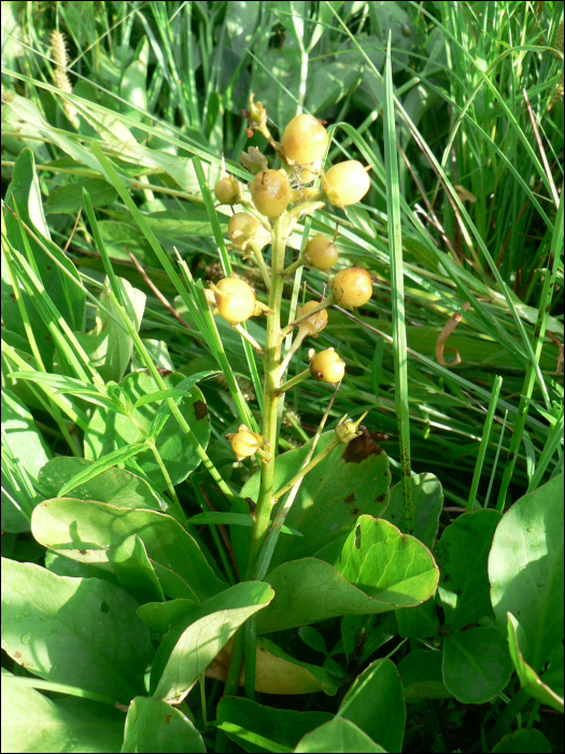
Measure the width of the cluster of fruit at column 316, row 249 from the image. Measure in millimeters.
25 mm
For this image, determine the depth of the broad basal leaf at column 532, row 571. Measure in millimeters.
170 mm
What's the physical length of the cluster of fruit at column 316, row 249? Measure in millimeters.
57 mm
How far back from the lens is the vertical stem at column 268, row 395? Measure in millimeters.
170 mm
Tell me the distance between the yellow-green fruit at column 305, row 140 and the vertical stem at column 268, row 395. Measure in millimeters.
46 mm
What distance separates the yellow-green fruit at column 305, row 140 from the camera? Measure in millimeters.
153 mm
